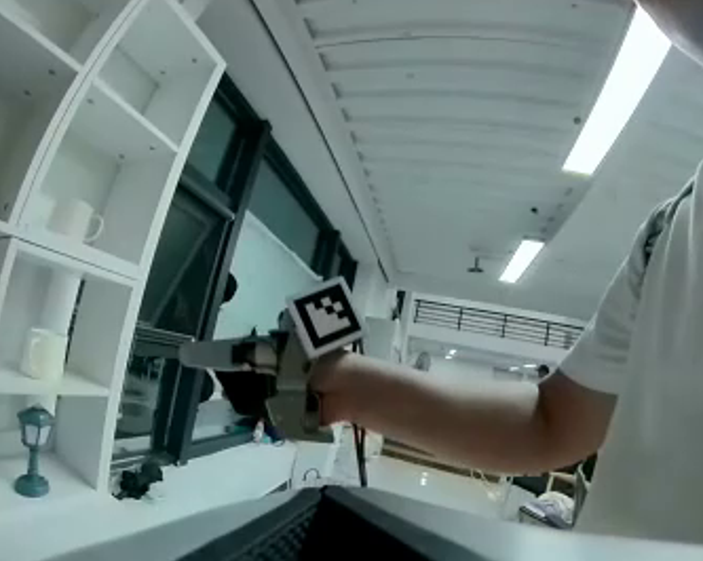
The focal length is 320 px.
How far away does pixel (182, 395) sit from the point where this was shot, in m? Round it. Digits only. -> 1.57
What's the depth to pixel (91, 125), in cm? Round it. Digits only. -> 57
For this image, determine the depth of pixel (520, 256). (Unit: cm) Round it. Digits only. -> 300
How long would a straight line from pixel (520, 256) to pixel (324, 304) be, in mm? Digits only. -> 3171
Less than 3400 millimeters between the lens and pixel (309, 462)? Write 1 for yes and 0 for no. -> 1
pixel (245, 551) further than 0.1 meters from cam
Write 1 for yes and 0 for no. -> 0
